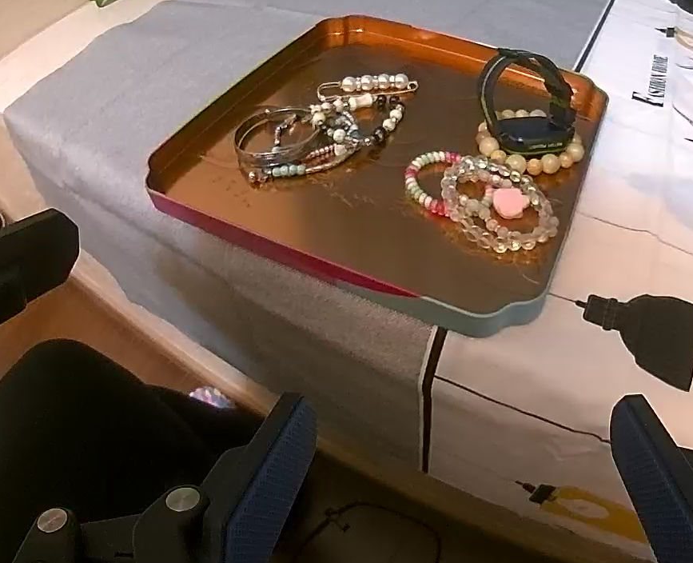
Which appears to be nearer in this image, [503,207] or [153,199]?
[503,207]

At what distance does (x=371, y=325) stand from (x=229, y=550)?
170 mm

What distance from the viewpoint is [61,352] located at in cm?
25.3

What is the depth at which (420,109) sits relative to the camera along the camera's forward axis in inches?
12.95

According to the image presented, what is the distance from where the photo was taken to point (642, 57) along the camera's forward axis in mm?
383

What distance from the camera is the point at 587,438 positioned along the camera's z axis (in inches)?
7.80

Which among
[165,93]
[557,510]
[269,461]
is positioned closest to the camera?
[269,461]

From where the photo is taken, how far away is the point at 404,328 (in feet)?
0.74

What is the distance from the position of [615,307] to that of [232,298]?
21.6 cm

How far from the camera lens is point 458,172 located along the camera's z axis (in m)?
0.27

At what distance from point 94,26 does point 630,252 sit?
2.143 ft

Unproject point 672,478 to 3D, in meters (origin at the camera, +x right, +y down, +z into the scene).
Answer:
(0.056, 0.037, 0.069)

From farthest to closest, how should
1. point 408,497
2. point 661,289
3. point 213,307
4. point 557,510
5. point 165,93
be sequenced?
point 408,497 → point 165,93 → point 213,307 → point 557,510 → point 661,289

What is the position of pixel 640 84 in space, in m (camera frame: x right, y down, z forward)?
(0.250, -0.175, 0.349)

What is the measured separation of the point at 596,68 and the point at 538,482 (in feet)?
1.14

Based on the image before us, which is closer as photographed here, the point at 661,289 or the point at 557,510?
the point at 661,289

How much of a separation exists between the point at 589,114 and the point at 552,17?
0.666ft

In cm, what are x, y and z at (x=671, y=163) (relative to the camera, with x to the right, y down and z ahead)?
(22.2, -8.3, 28.1)

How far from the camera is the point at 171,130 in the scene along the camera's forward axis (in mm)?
337

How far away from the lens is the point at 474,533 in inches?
23.45

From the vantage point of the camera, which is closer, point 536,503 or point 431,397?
point 431,397

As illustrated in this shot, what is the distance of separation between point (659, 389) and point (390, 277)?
0.14 metres

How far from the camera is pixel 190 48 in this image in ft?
1.39
